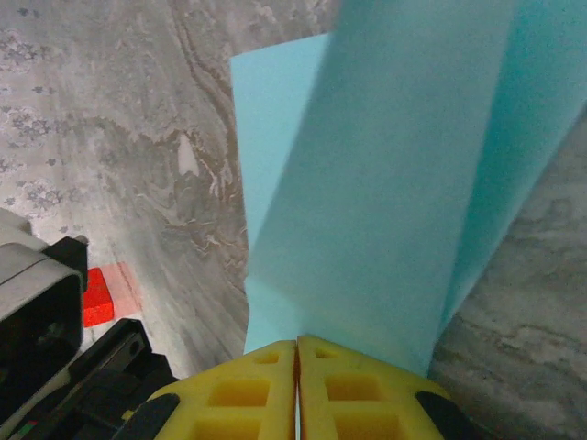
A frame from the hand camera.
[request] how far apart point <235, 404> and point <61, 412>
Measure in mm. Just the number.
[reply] 94
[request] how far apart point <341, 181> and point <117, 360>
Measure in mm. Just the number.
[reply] 140
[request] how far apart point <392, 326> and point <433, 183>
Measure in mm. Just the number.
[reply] 31
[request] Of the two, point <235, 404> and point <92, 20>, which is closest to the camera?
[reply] point <235, 404>
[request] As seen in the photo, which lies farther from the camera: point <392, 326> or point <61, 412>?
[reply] point <61, 412>
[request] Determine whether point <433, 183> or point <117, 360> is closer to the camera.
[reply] point <433, 183>
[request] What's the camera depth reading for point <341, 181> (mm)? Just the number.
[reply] 79
